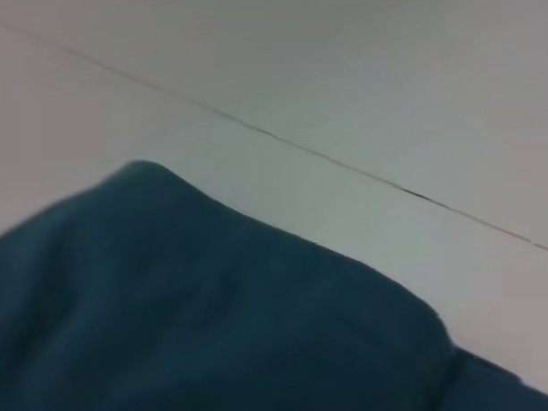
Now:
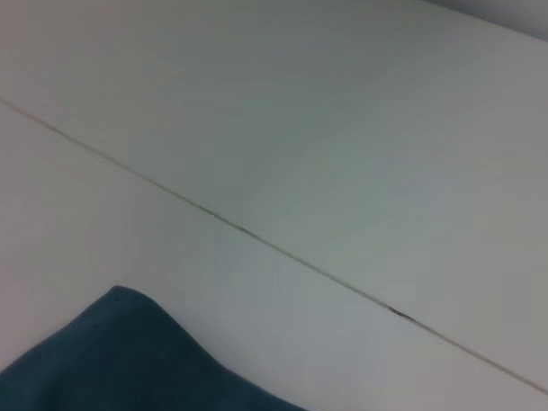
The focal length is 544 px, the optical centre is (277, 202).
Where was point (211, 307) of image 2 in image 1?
[232, 192]
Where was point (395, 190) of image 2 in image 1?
[410, 93]
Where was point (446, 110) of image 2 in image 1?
[461, 23]
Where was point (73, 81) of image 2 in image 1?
[89, 13]
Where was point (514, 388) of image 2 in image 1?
[532, 251]
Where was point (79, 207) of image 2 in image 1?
[102, 115]
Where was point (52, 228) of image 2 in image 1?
[77, 133]
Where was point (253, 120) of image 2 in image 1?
[265, 39]
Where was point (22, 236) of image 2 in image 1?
[50, 140]
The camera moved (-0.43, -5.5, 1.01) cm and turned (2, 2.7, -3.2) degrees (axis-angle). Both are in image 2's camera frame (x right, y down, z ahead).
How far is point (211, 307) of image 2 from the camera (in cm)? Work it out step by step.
In image 1: (232, 192)
Lens distortion: small
With the camera's turn undone = (232, 192) rotated by (-2, -2.7, 3.2) degrees = (206, 208)
Shift in y = 208 − 307 = -99 px
Pixels from centre = 208 − 202 = 6 px
Depth = (focal length × move down − pixels from centre × move ahead) / shift = (544 × (-5.5) − 6 × 1.01) / (-99) = (-2992 − 6.06) / (-99) = -2998.06 / (-99) = 30.3 cm
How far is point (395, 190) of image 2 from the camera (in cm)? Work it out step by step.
In image 1: (410, 93)
Lens distortion: small
With the camera's turn undone = (410, 93) rotated by (-2, -2.7, 3.2) degrees = (388, 120)
Shift in y = 120 − 190 = -70 px
Pixels from centre = 120 − 202 = -82 px
Depth = (focal length × move down − pixels from centre × move ahead) / shift = (544 × (-5.5) − (-82) × 1.01) / (-70) = (-2992 − (-82.82)) / (-70) = -2909.18 / (-70) = 41.6 cm
